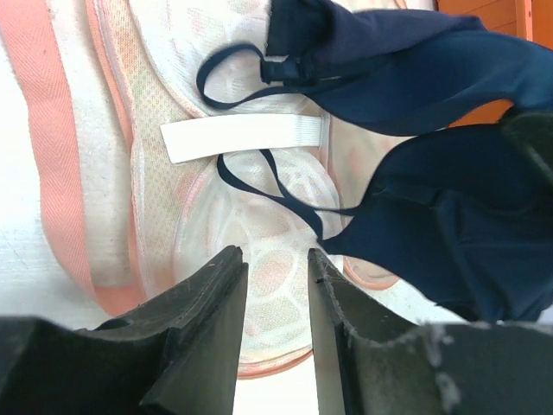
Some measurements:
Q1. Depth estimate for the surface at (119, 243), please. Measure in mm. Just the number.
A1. 210

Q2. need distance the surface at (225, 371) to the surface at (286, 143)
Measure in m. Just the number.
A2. 0.175

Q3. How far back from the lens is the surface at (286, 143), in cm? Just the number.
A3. 25.6

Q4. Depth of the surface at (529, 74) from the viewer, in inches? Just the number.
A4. 6.7

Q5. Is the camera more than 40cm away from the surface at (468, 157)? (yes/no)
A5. no

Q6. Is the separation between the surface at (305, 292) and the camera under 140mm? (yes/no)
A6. no

